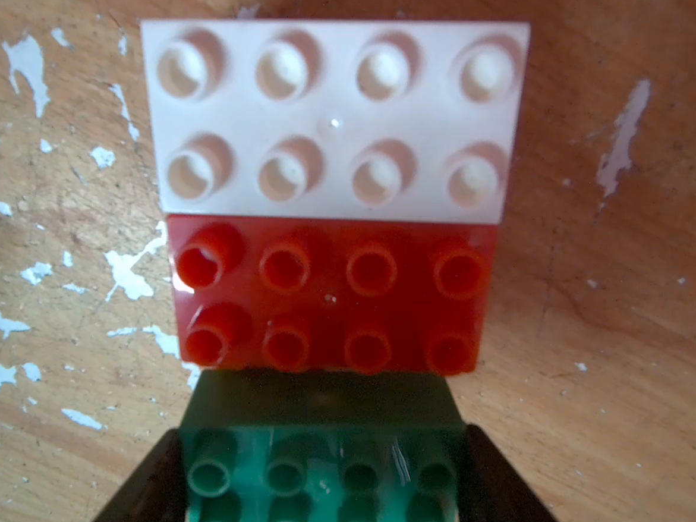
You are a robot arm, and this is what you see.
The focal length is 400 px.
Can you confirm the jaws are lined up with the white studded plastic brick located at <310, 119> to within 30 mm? no
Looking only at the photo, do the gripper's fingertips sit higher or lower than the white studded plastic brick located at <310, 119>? lower
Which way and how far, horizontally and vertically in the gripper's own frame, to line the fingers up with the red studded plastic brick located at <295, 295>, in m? 0.007 m left, then 0.038 m up
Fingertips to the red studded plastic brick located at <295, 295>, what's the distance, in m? 0.039 m
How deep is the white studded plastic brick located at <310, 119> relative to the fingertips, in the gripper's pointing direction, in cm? 1.0 cm
